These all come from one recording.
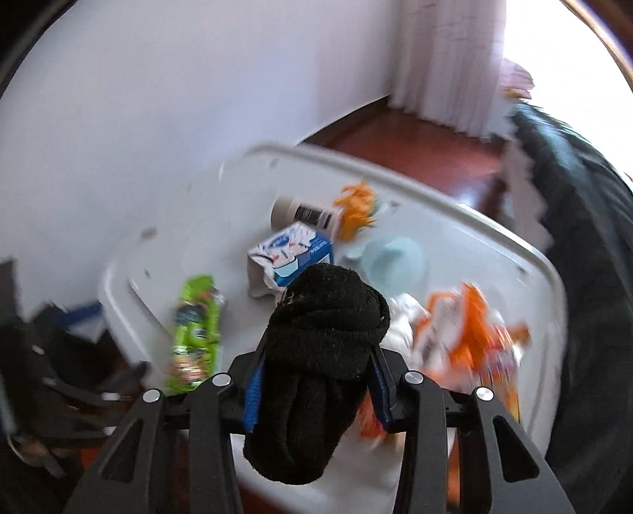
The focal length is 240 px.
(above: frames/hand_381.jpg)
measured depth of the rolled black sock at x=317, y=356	9.1 centimeters.
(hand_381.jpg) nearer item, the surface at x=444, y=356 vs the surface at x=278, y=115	The surface at x=444, y=356.
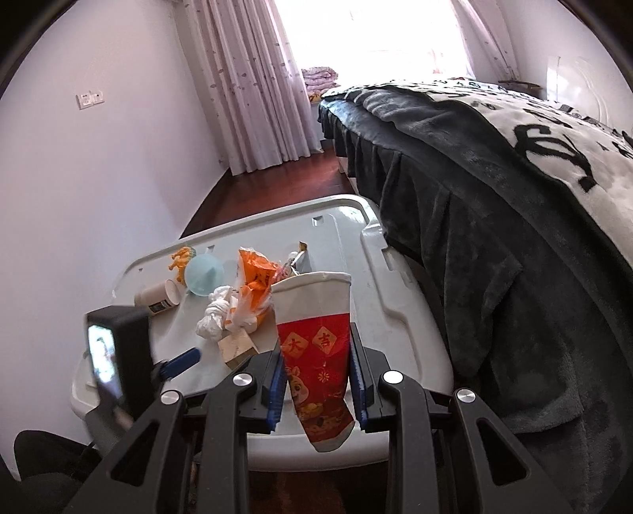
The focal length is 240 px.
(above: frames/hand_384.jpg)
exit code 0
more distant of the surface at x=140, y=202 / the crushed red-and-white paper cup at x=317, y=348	The surface at x=140, y=202.
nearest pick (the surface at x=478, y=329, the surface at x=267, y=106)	The surface at x=478, y=329.
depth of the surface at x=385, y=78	165.3 centimeters.
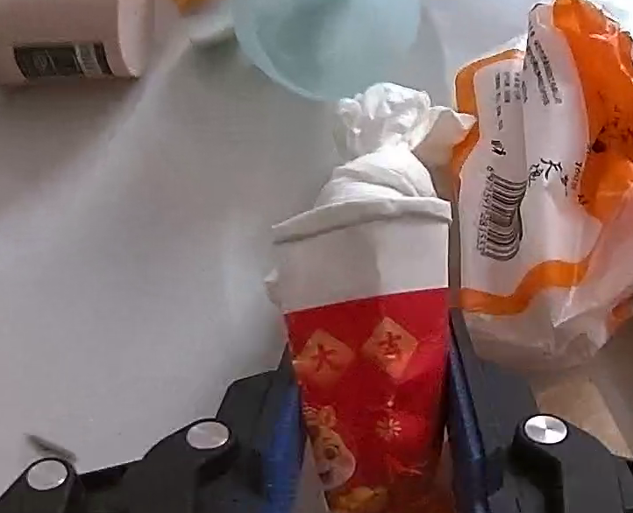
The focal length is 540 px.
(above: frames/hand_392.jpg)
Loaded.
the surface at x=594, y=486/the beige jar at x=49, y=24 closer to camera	The surface at x=594, y=486.
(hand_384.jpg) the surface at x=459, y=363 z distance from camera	19.5 centimeters.
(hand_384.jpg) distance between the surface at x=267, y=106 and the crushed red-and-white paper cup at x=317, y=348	208.3 centimeters.
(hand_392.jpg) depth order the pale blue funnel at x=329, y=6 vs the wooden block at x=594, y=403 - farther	The pale blue funnel.
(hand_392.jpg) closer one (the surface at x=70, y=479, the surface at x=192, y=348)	The surface at x=70, y=479.
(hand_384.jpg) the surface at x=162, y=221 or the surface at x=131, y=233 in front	The surface at x=131, y=233.
